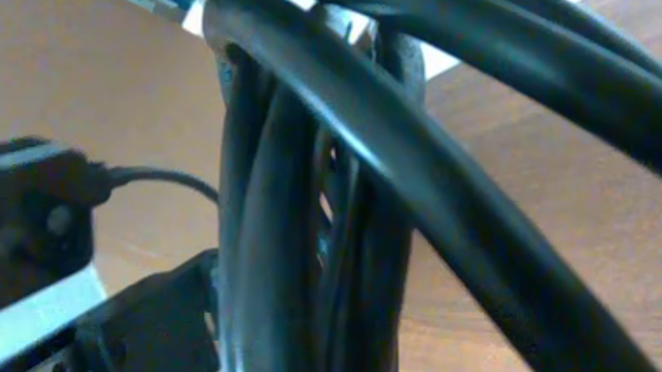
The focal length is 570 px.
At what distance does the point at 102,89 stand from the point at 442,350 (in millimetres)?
679

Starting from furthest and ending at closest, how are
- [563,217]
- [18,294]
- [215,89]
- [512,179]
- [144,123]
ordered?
[215,89], [144,123], [512,179], [563,217], [18,294]

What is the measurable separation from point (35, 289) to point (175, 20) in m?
0.930

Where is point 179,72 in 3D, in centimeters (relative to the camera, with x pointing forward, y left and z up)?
(100.6, 27.3, 20.4)

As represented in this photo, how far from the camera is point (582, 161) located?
1.948 ft

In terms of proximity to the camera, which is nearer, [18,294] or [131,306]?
[18,294]

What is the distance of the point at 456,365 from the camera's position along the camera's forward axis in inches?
25.20

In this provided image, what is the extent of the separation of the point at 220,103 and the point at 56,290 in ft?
2.849

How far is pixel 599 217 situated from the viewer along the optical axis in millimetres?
550

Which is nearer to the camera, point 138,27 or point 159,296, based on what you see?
point 159,296

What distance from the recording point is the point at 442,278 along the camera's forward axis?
72.5 cm

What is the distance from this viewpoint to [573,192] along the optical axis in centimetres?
59.0

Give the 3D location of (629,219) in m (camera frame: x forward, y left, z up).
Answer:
(0.520, -0.269, -0.030)

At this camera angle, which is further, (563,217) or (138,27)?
(138,27)

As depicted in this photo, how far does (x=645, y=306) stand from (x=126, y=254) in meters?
0.744

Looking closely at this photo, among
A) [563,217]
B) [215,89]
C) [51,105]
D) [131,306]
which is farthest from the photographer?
[215,89]

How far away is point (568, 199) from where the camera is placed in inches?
23.24

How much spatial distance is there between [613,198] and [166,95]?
0.733 meters

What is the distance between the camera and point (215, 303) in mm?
226

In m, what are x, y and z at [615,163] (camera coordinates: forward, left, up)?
(0.558, -0.276, 0.022)

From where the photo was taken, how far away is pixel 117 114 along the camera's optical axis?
3.095 feet

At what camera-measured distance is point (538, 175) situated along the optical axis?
643 mm

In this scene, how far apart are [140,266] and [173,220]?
0.093 m
